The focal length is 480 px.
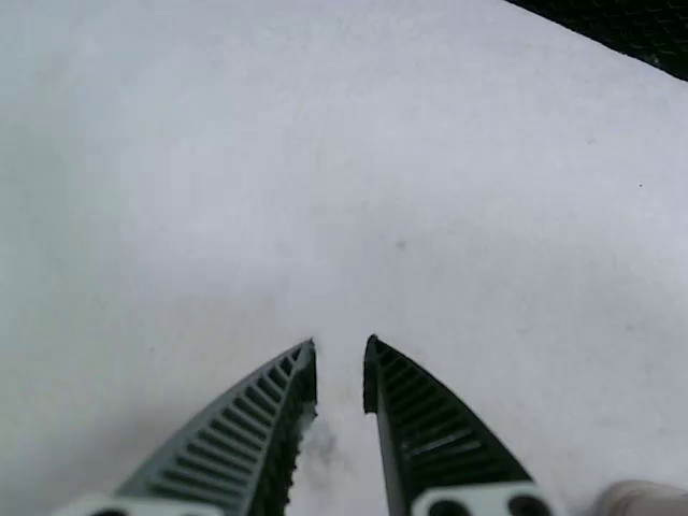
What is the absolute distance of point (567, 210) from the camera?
221 mm

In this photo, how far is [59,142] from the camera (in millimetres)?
192

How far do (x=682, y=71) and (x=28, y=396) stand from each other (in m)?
0.35

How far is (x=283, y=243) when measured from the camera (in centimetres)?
19.1

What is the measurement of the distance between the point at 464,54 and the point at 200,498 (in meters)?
0.24

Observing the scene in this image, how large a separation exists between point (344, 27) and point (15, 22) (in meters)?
0.15

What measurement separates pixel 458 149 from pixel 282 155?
0.08 metres

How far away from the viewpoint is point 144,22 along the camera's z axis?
22.6cm

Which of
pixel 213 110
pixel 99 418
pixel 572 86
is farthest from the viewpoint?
pixel 572 86

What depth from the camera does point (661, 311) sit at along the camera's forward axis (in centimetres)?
20.7

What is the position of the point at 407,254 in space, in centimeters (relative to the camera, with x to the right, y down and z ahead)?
(2.7, -0.2, 19.9)

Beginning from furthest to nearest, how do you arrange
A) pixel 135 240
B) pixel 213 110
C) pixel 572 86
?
1. pixel 572 86
2. pixel 213 110
3. pixel 135 240

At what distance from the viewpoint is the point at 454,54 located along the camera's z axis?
0.25 metres

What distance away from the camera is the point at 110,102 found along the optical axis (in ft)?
0.67

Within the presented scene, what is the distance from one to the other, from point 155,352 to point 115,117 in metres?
0.10

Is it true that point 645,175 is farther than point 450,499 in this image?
Yes

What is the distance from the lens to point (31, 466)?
145 mm

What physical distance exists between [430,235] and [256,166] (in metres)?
0.08

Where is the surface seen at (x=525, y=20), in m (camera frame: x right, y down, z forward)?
(0.101, -0.131, 0.270)

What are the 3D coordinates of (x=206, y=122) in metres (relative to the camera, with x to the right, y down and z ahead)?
(-0.058, -0.058, 0.208)

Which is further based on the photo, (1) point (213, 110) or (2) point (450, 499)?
(1) point (213, 110)

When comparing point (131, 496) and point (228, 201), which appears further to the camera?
point (228, 201)

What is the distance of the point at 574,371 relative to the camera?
189 mm
